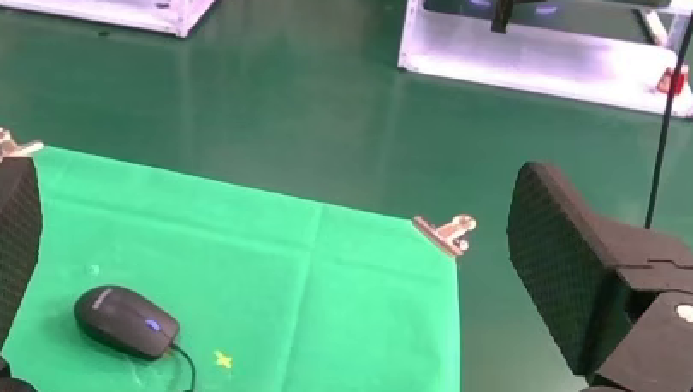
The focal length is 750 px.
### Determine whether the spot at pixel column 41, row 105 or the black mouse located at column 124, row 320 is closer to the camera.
The black mouse located at column 124, row 320

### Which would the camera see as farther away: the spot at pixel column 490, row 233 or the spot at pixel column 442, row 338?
The spot at pixel column 490, row 233

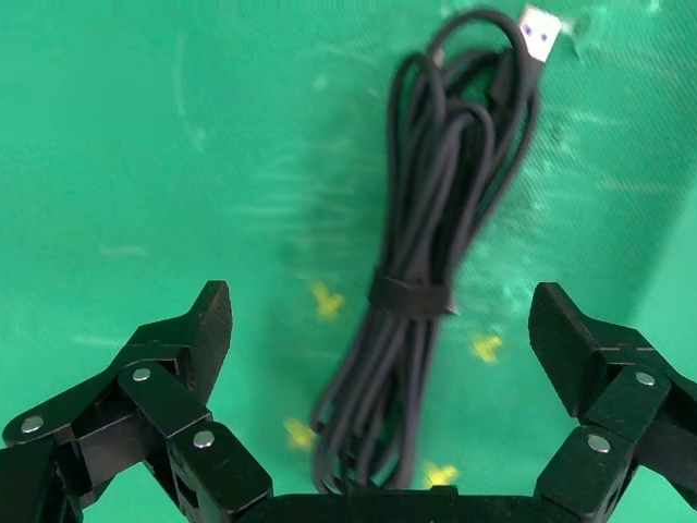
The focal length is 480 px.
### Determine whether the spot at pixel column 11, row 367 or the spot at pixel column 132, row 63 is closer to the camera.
The spot at pixel column 132, row 63

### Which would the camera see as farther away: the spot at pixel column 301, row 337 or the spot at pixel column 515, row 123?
The spot at pixel column 301, row 337

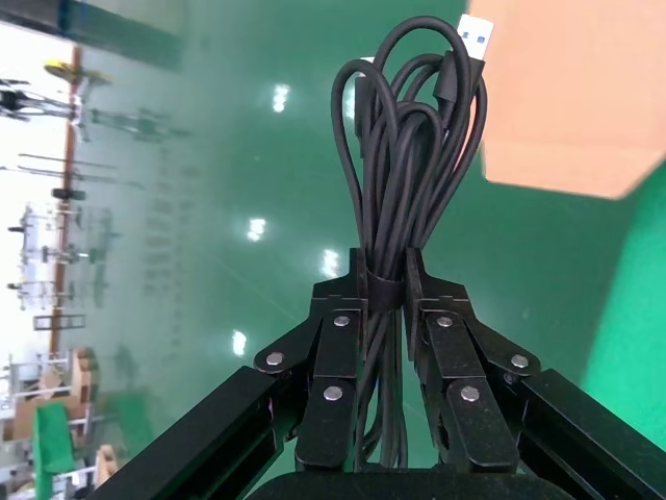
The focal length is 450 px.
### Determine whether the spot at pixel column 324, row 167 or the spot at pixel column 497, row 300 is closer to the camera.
The spot at pixel column 497, row 300

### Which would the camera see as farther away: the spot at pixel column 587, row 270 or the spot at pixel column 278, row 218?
The spot at pixel column 278, row 218

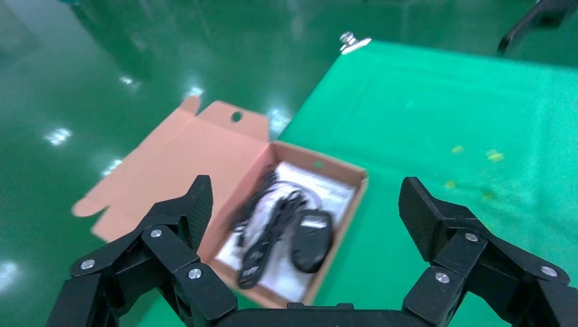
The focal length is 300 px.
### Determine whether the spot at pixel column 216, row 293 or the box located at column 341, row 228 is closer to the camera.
The spot at pixel column 216, row 293

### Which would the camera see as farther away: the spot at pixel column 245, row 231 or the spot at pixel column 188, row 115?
The spot at pixel column 188, row 115

